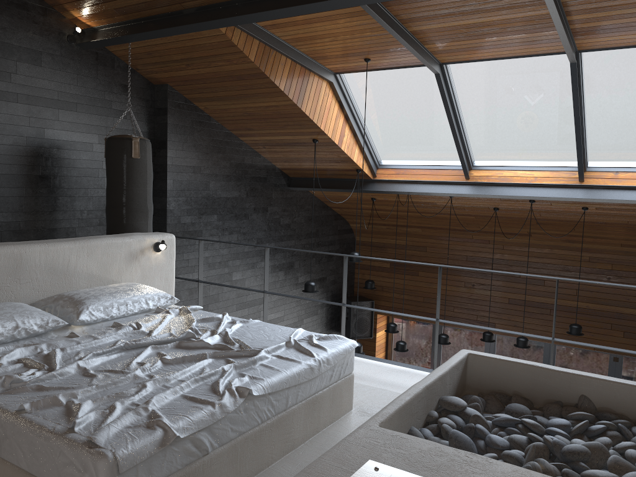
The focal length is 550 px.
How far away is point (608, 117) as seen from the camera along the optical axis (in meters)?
5.68

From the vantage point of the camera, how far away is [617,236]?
24.8 ft

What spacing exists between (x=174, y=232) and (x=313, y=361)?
394 centimetres

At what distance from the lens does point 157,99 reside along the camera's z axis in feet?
20.6

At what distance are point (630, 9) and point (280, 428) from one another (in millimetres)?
3999

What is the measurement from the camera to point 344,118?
269 inches

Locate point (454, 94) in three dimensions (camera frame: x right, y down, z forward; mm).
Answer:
(1518, -1595, 6133)

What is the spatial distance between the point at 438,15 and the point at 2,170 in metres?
4.01

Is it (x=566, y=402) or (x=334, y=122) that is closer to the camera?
(x=566, y=402)

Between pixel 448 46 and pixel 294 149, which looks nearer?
pixel 448 46

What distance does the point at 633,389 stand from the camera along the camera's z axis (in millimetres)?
2853

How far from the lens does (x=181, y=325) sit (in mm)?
3538

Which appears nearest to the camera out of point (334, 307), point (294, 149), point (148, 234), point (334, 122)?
point (148, 234)

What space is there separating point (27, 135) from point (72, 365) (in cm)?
325

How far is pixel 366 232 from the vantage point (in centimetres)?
1004

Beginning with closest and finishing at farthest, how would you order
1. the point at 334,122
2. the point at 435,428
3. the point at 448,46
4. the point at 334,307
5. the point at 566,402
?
the point at 435,428 → the point at 566,402 → the point at 448,46 → the point at 334,122 → the point at 334,307

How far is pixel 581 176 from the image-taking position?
6.19 m

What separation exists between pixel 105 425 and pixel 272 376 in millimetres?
855

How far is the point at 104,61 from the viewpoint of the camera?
5.68m

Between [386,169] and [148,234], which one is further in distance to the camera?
[386,169]

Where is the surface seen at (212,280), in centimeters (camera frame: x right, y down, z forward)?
(-135, 55, 705)

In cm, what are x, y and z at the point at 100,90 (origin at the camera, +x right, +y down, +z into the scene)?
(-224, -151, 567)

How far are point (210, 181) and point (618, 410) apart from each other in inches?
204
